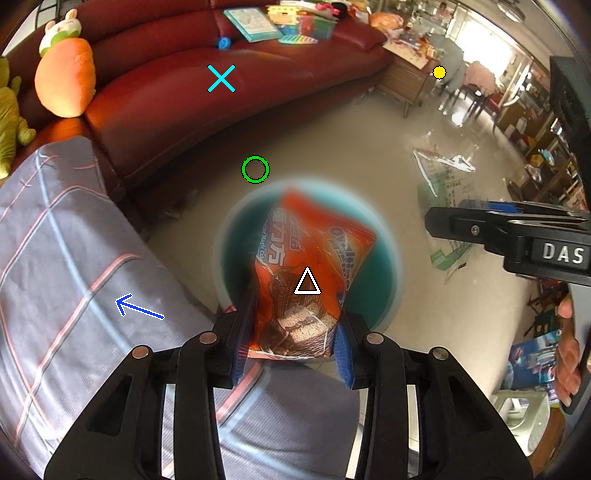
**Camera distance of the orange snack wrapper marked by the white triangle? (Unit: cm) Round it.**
9

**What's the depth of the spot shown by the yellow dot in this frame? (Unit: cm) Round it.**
182

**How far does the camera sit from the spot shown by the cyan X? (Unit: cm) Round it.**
49

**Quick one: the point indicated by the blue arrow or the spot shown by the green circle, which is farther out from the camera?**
spot shown by the green circle

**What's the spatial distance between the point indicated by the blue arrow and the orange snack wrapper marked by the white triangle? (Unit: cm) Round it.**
16

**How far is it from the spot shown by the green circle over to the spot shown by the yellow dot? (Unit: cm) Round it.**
293

